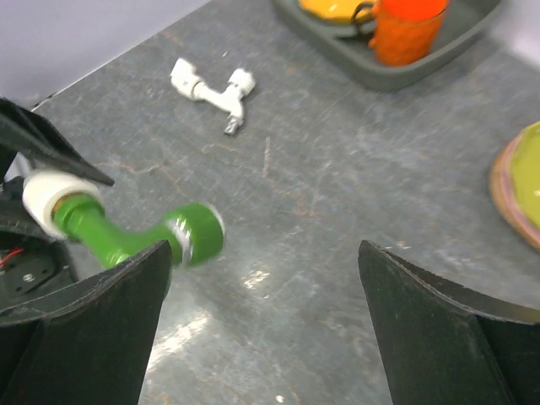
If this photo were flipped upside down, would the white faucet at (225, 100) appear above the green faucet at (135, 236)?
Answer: no
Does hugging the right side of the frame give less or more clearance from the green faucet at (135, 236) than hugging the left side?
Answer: more
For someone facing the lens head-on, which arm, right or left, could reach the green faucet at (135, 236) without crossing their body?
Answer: right
